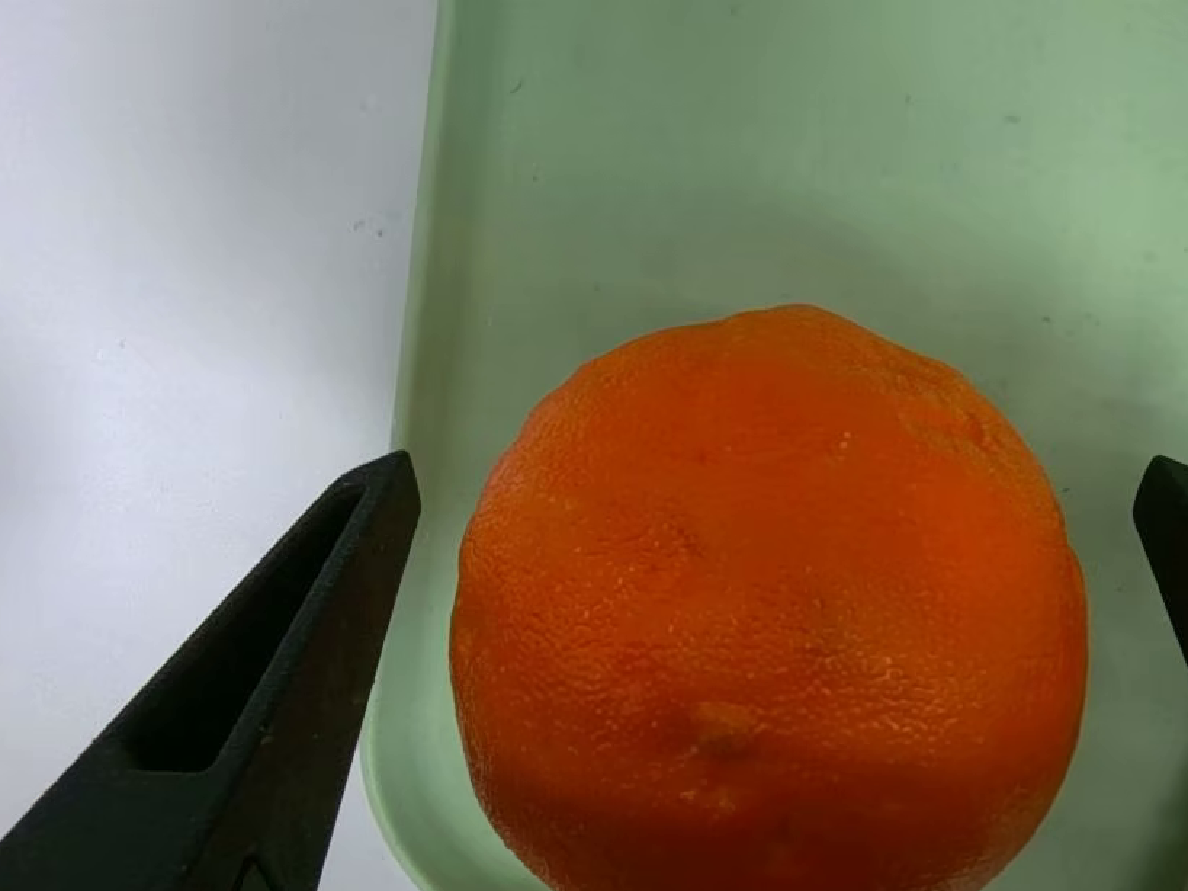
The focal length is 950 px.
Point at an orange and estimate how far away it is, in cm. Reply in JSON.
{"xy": [767, 641], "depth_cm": 7.9}
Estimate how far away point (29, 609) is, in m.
0.21
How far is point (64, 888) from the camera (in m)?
0.06
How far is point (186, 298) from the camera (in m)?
0.18
